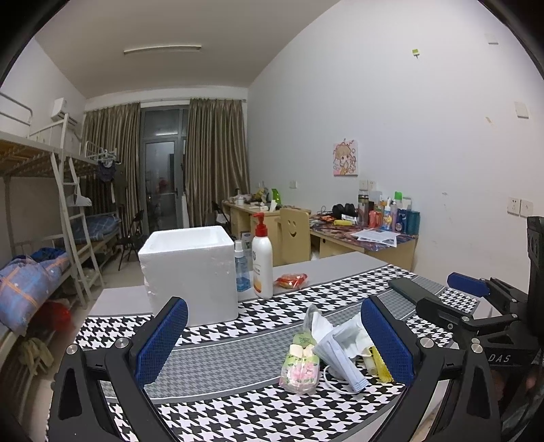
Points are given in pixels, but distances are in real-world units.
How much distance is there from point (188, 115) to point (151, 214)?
2.012 metres

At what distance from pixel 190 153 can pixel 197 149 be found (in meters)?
0.141

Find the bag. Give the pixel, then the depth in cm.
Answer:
(301, 368), 24.5 cm

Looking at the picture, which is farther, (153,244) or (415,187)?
(415,187)

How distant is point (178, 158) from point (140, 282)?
2.469 metres

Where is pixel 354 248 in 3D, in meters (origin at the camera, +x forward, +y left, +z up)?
(0.934, -0.378, -0.055)

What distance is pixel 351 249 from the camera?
0.977 m

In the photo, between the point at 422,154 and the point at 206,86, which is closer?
the point at 422,154

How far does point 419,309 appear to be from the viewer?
5.39 inches

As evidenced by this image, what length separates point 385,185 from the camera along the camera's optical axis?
1.324m

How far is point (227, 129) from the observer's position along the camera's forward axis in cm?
358.5

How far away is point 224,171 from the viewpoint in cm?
374.2

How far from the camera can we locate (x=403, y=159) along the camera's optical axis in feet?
3.754

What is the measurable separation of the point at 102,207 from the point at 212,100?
9.500ft

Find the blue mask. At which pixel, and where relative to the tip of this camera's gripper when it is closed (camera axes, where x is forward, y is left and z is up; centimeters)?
[340, 360], offset (9.2, -8.5, -12.3)

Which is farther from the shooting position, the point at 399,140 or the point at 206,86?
the point at 206,86

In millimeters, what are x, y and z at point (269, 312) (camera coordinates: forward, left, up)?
(427, 9, -163)

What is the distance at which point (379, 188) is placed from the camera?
1.380 metres

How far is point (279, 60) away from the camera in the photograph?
2.300 m
